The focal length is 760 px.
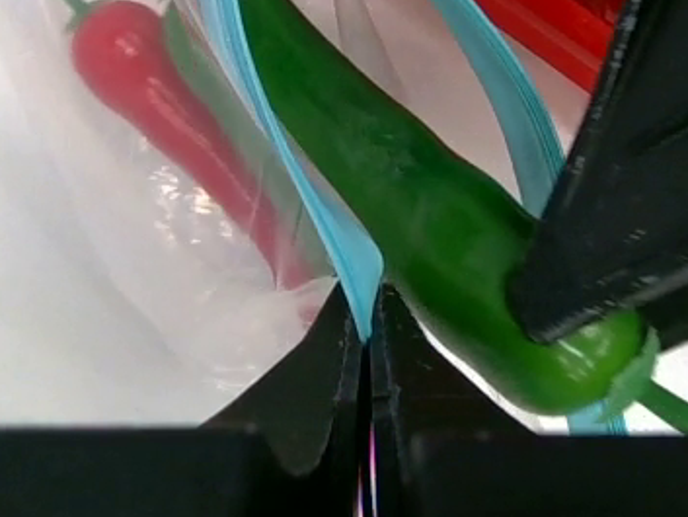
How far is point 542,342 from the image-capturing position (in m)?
0.14

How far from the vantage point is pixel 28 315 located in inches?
13.95

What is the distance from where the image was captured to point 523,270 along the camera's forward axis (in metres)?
0.14

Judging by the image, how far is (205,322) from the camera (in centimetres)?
34.8

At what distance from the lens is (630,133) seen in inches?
5.20

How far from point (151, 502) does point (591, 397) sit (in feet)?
0.41

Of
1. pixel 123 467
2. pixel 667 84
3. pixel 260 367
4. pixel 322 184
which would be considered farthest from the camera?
pixel 260 367

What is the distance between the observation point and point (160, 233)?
0.35m

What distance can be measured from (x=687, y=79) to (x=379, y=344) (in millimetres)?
73

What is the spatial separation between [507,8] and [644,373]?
19.6cm

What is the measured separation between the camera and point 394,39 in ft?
1.18

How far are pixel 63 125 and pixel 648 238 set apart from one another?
0.30 m

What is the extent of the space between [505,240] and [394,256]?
2.3cm

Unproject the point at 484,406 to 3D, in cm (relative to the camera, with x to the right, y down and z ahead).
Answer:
(1.6, 1.7, 8.7)

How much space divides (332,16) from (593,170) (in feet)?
0.82

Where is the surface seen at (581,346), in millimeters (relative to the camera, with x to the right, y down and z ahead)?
(45, 16, 142)

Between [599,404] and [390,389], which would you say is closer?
[390,389]

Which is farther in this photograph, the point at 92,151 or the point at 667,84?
the point at 92,151

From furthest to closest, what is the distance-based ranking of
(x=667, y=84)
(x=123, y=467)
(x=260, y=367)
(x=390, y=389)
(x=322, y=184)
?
(x=260, y=367) > (x=322, y=184) > (x=667, y=84) > (x=390, y=389) > (x=123, y=467)

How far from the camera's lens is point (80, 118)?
1.169ft

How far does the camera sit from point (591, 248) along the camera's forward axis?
0.13 metres

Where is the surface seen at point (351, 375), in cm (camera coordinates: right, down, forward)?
(0.1, 1.5, 9.9)
